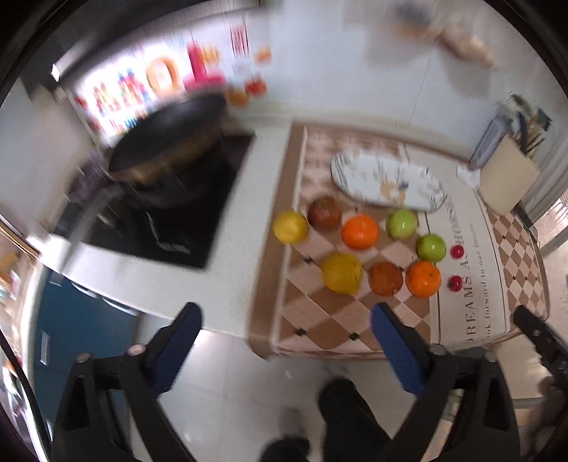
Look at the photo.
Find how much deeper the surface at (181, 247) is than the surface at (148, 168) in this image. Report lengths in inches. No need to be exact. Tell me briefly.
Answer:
Roughly 3 inches.
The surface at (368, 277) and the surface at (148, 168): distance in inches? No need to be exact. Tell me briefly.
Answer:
Straight line: 16 inches.
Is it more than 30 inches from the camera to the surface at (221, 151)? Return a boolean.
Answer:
false
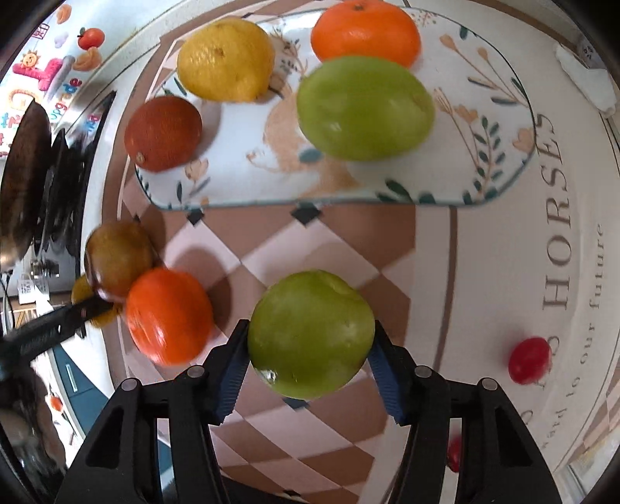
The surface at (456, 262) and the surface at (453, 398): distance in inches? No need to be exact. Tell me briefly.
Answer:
Straight line: 3 inches.
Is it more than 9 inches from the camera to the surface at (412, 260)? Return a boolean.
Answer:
false
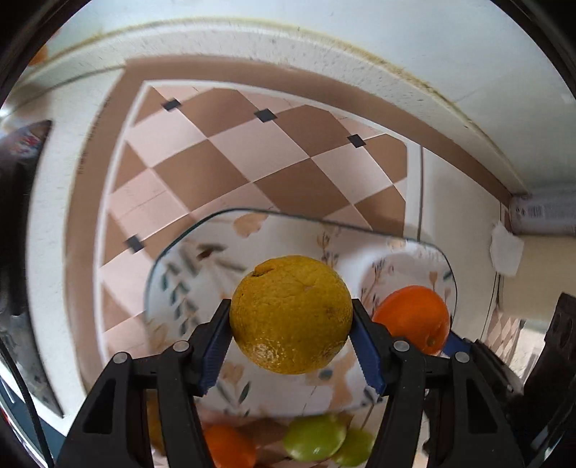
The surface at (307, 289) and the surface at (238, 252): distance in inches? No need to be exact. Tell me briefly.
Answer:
Straight line: 3 inches.
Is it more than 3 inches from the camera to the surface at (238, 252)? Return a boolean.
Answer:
true
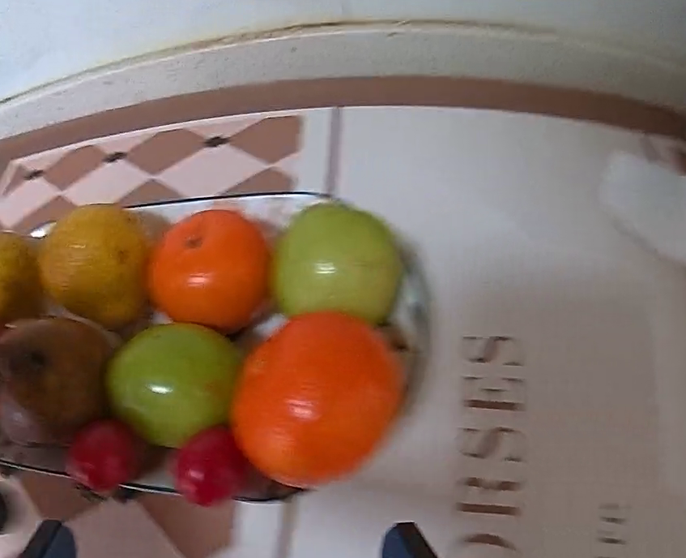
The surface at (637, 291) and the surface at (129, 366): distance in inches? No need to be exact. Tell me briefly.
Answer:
Straight line: 10 inches.
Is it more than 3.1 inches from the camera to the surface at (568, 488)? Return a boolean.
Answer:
true
